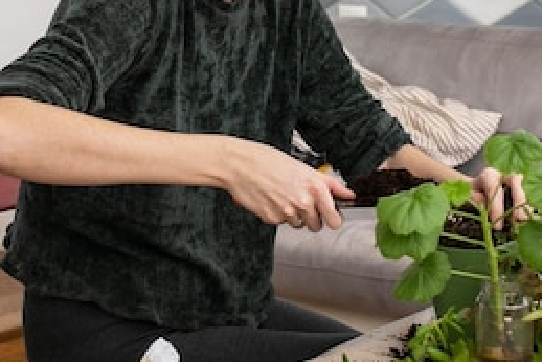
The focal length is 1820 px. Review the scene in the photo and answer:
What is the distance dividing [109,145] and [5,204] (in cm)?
75

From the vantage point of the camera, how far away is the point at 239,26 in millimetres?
2274

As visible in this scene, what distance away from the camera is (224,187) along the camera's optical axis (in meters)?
1.86

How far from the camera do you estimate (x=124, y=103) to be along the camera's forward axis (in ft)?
7.11

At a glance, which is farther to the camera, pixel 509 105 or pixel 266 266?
pixel 509 105

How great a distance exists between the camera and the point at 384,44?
424 cm

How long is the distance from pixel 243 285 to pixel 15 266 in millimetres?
284

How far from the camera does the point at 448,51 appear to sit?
414cm

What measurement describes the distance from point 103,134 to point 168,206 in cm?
34

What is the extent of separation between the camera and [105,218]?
217 cm

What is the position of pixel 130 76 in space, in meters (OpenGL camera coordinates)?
(-0.17, 0.12, -2.16)

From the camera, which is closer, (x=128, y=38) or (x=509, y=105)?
(x=128, y=38)

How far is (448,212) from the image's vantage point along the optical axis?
5.90 ft

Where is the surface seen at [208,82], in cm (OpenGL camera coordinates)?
(-8, 12, -224)

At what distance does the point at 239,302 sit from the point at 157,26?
0.37 meters

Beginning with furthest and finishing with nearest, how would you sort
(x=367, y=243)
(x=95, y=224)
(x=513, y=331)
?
(x=367, y=243) → (x=95, y=224) → (x=513, y=331)

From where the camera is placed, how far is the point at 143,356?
6.78ft

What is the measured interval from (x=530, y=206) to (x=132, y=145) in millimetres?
409

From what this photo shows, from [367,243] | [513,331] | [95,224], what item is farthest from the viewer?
[367,243]

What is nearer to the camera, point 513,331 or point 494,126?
point 513,331

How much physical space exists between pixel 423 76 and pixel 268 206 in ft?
7.72

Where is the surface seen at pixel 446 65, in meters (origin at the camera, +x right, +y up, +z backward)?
(0.40, 0.26, -4.12)

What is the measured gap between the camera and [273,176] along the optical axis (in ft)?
5.96
